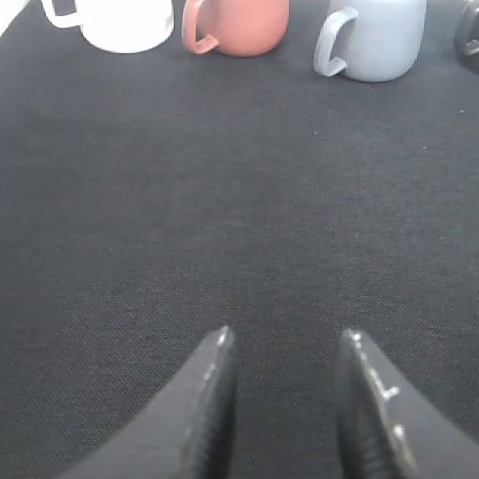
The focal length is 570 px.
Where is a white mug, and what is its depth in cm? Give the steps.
Position in the image: (124, 15)
Endpoints: (44, 8), (172, 8)
Span in the image = 172 - 44 = 128 px
Actual span ≈ 11.8 cm
Distance from the camera = focal length · actual span / span in the image = 570 · 11.8 / 128 = 52.5 cm
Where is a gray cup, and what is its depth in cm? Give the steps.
Position in the image: (370, 40)
Endpoints: (322, 27), (420, 40)
Span in the image = √((420 - 322)² + (40 - 27)²) = 99 px
Actual span ≈ 9.0 cm
Distance from the camera = focal length · actual span / span in the image = 570 · 9.0 / 99 = 51.8 cm
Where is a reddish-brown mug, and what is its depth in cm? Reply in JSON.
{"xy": [236, 8], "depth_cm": 51.8}
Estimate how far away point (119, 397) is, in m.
0.306
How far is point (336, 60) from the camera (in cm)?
51.9
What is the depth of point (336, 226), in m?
0.400
